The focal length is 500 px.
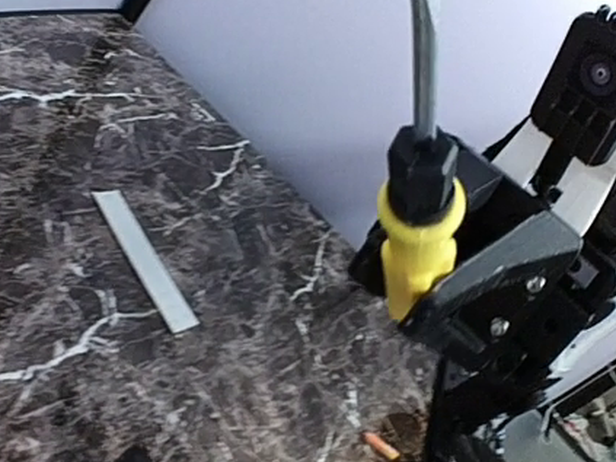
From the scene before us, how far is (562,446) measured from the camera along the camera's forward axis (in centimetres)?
77.8

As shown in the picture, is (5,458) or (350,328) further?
(350,328)

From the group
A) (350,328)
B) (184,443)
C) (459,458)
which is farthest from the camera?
(350,328)

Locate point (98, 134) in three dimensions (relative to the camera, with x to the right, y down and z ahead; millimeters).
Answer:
(-219, -99, 484)

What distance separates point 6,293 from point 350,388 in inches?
13.66

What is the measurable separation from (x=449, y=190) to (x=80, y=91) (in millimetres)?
517

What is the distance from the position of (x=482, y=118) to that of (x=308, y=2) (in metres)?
0.308

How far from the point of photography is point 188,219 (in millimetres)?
507

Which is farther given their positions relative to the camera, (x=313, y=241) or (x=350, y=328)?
(x=313, y=241)

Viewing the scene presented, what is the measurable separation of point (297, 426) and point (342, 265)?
0.919ft

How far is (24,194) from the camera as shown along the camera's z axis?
36.9cm

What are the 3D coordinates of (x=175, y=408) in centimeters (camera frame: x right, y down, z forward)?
(-9.8, 13.4, 35.0)

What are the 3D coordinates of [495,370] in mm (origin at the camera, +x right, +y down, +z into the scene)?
(75, 57, 187)

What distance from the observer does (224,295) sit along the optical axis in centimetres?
47.0

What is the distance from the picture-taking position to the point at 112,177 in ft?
1.518

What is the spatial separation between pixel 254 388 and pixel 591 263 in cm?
31.3

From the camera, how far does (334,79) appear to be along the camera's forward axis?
2.355 ft

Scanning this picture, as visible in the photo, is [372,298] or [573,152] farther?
[372,298]

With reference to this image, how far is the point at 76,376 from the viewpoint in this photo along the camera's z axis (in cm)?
30.8

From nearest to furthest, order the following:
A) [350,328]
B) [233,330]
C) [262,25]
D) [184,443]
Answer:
[184,443] < [233,330] < [350,328] < [262,25]

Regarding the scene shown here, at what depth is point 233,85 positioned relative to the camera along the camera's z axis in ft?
2.516

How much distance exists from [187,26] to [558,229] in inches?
29.01

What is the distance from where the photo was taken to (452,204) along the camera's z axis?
0.104m
